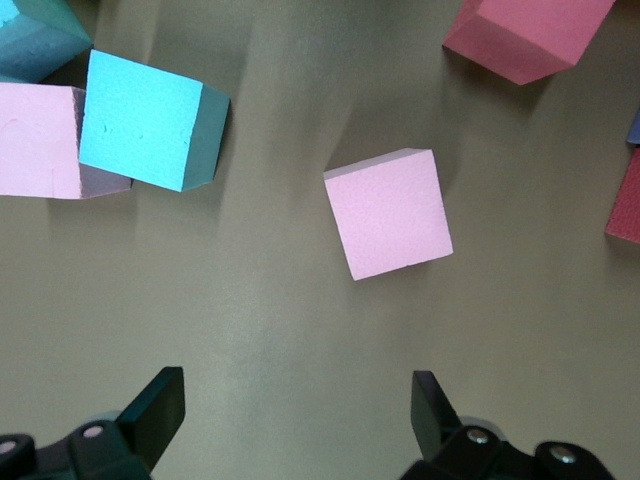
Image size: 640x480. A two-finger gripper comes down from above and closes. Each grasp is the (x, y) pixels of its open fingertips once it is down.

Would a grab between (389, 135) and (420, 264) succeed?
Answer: Yes

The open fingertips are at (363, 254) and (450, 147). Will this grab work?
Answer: No

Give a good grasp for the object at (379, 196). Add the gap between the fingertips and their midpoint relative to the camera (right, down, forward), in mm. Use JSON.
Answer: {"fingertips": [[321, 226], [446, 190]], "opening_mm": 81, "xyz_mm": [38, -22, 242]}

